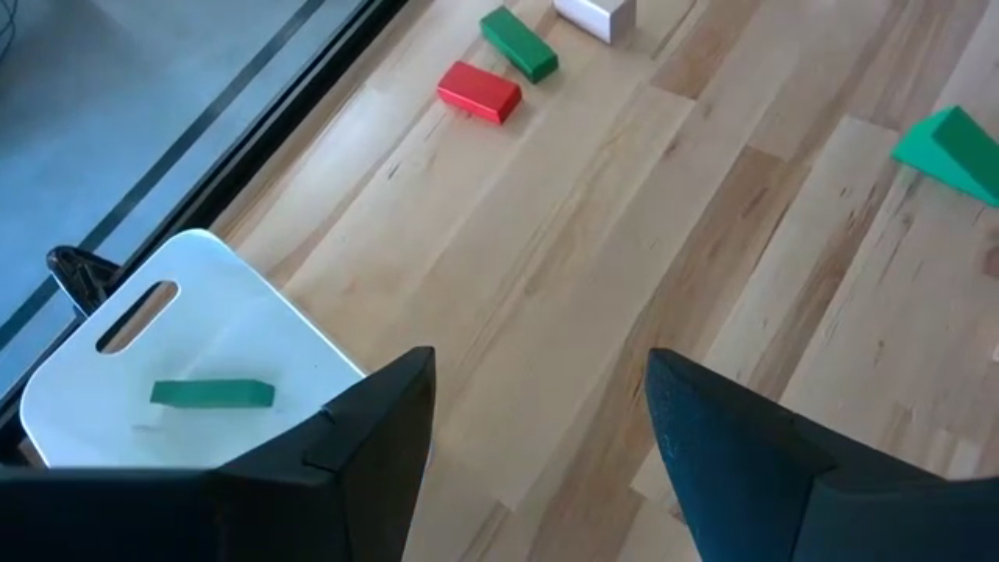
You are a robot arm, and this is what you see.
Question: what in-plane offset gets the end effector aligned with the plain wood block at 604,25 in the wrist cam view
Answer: 0.066m right, 0.110m up

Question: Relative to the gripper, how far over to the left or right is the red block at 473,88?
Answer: 0.034m left

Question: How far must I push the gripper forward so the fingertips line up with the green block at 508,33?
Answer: ~0.348m

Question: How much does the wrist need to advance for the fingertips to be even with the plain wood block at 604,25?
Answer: ~0.328m

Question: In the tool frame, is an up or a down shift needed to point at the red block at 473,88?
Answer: up

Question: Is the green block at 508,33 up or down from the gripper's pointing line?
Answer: up

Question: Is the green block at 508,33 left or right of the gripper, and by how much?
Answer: 0.007m left

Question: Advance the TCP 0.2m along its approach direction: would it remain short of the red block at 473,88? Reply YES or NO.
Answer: YES

